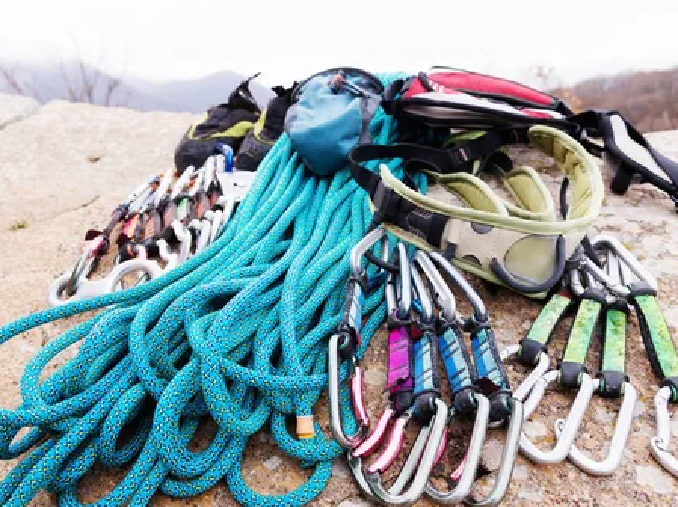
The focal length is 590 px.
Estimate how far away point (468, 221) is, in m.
0.59
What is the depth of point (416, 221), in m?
0.63
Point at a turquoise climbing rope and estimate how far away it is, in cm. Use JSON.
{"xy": [186, 370], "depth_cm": 46.9}
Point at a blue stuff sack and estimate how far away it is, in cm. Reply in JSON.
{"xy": [332, 116], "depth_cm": 81.6}
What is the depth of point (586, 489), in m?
0.45
